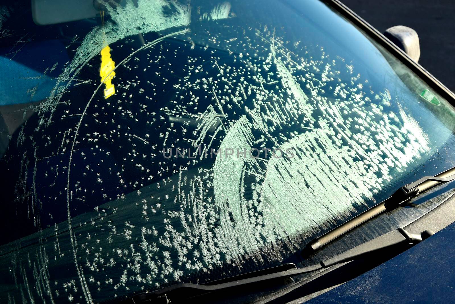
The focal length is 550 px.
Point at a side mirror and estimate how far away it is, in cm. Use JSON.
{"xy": [405, 40], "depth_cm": 187.3}
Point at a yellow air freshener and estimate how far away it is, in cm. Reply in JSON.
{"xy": [107, 71], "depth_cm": 137.0}
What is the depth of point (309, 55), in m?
1.541
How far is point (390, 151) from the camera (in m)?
1.373
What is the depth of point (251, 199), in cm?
124.3
